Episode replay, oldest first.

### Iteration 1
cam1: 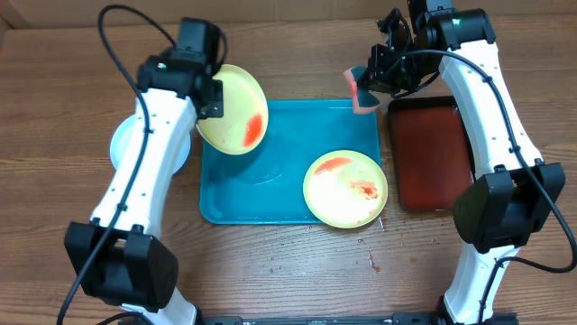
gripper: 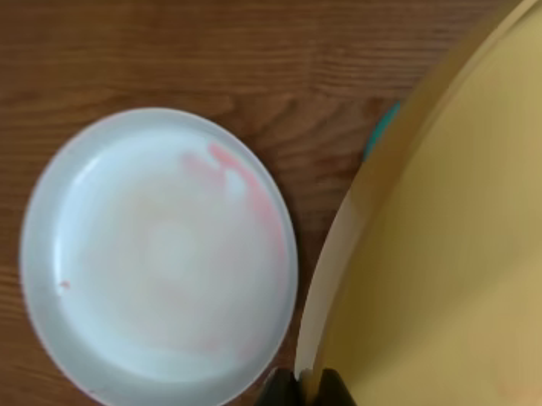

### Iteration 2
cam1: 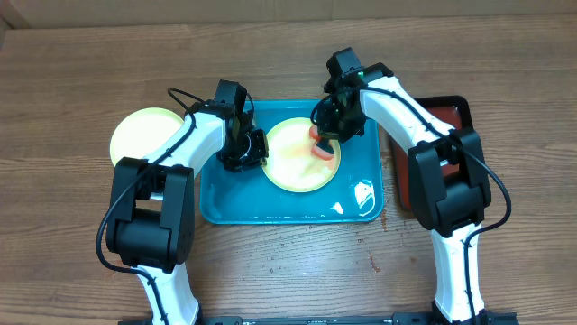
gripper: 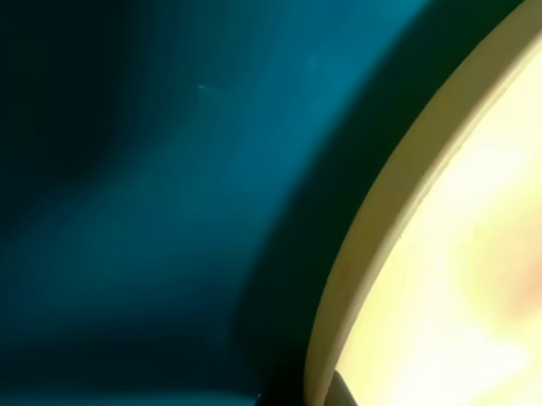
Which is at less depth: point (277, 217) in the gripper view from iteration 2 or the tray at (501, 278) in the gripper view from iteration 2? Point (277, 217) in the gripper view from iteration 2.
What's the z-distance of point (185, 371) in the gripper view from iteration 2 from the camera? 88 mm.
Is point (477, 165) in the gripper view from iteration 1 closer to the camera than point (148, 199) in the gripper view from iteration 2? No.
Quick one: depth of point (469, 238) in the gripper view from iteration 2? 94 mm.
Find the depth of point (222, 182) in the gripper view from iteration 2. 76 mm.
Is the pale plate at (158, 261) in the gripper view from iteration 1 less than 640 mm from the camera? Yes.
